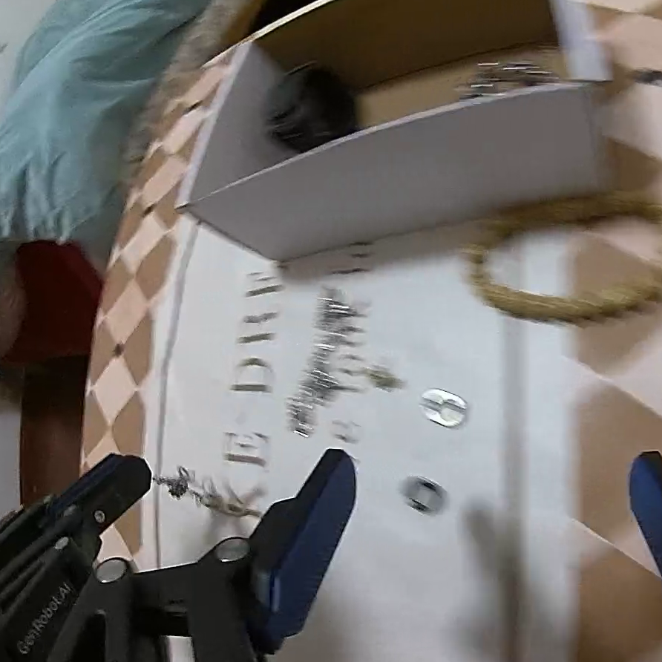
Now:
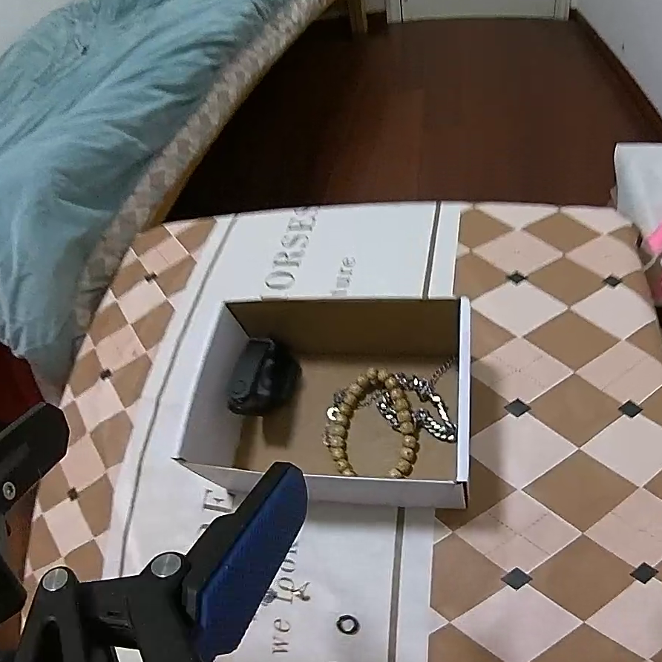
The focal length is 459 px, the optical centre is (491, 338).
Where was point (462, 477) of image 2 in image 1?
[589, 74]
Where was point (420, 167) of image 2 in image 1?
out of view
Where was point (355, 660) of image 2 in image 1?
[458, 469]
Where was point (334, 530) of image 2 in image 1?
[421, 267]
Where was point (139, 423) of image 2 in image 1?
[181, 236]
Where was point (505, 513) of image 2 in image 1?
out of view
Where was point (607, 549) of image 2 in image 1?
out of view
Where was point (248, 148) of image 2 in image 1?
hidden
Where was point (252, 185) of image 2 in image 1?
hidden
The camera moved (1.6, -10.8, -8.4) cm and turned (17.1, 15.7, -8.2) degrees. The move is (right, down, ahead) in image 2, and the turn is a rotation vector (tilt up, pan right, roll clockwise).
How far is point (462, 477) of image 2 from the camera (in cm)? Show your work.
In image 1: (589, 74)
Lens distortion: too large to triangulate
Estimated depth ~ 22.4 cm
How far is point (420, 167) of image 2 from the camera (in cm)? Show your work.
In image 1: out of view, so can't triangulate
Estimated depth ~ 118.4 cm
